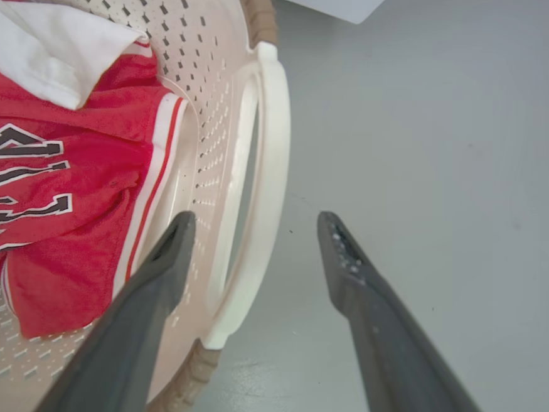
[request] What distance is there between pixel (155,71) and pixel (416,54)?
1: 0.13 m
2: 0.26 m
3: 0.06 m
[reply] 2
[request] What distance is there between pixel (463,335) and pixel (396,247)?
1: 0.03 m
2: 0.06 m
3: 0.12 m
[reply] 3
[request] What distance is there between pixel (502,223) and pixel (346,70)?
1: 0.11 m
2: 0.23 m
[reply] 2
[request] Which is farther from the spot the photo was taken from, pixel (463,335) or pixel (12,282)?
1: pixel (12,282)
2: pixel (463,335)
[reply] 2
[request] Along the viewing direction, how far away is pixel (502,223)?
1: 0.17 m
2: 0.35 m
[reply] 2
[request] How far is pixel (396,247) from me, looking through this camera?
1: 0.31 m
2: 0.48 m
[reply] 1
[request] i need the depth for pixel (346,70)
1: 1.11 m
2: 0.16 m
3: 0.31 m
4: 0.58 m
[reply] 3
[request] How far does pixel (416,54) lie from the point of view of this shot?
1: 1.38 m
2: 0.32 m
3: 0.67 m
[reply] 2
